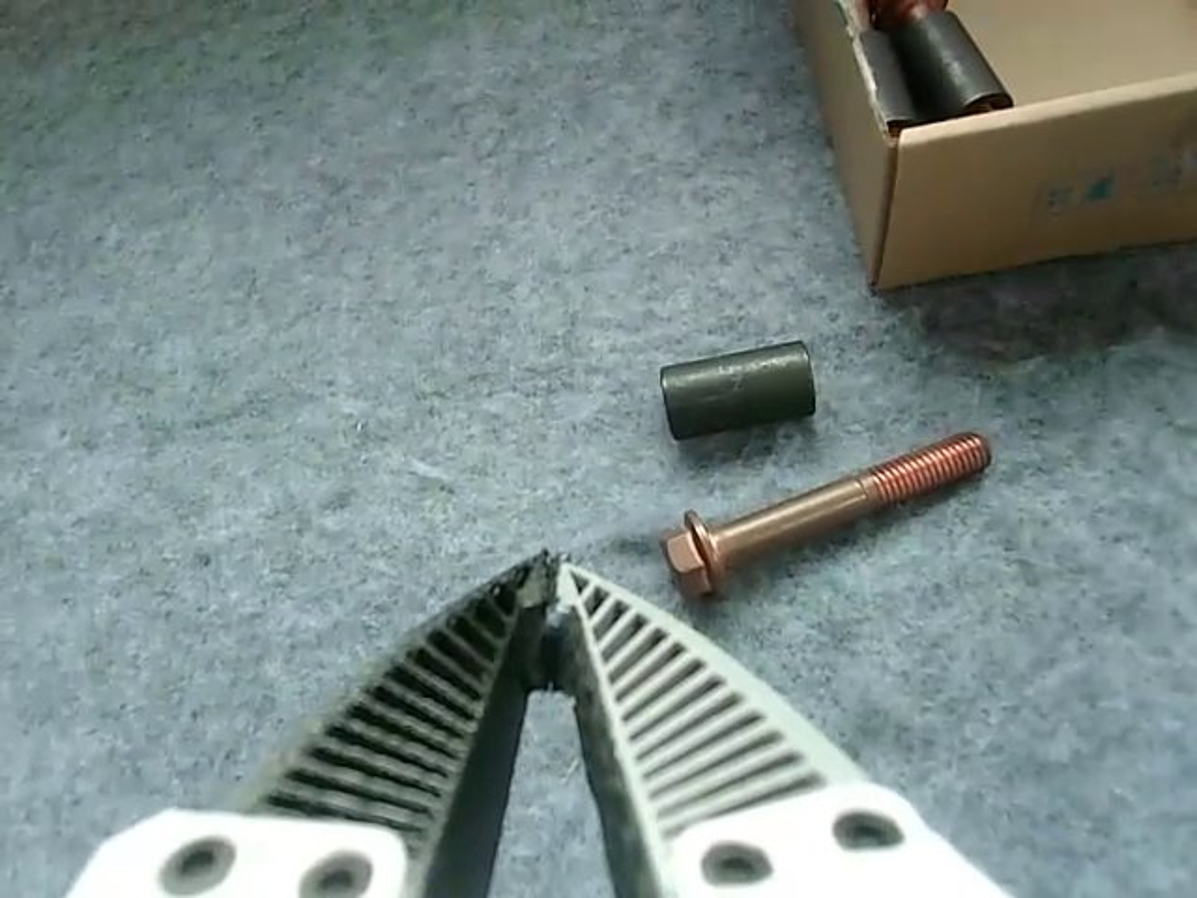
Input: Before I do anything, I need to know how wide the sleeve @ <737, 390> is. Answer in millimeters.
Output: 18 mm, roughly.
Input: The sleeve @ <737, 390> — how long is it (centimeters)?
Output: It comes to about 3.4 cm.
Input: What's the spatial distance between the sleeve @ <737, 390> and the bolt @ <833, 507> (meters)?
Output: Roughly 0.034 m.
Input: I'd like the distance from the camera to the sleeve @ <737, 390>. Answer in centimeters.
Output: About 19.4 cm.
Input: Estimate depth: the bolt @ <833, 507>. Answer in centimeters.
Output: 18.4 cm, roughly.
